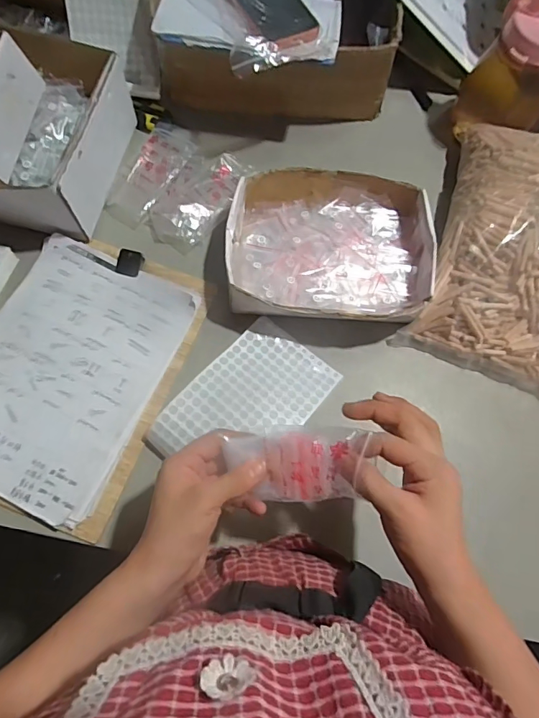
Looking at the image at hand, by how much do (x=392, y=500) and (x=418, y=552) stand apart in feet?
0.12

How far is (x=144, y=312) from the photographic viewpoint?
0.54 m

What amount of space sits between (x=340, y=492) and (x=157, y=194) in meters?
0.45

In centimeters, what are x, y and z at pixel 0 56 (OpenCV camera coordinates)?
(-29.0, -32.6, 48.3)

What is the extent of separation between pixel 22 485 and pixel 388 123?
681mm

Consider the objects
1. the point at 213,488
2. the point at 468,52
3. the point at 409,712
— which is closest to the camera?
the point at 409,712

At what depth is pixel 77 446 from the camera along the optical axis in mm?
492

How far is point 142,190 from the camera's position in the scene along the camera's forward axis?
0.59 m

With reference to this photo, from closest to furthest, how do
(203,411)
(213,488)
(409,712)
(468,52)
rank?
(409,712)
(213,488)
(203,411)
(468,52)

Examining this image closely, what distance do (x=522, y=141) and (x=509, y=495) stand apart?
0.44 m

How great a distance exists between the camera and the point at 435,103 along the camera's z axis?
68.8cm

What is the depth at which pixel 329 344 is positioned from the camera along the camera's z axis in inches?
21.82

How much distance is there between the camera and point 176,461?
0.37 m

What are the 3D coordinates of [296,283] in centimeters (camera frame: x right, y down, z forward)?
(3.3, -9.2, 54.2)

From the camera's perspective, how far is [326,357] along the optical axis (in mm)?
552

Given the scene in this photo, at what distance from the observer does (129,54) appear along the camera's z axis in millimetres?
644

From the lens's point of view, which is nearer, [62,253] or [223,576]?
[223,576]

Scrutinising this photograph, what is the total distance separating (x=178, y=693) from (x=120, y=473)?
0.986 feet

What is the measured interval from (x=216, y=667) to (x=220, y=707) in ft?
0.06

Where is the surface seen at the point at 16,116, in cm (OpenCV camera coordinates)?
(-29.2, -28.0, 51.8)

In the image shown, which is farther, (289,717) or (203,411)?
(203,411)

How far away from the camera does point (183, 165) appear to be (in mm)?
600

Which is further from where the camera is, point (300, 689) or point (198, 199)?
point (198, 199)
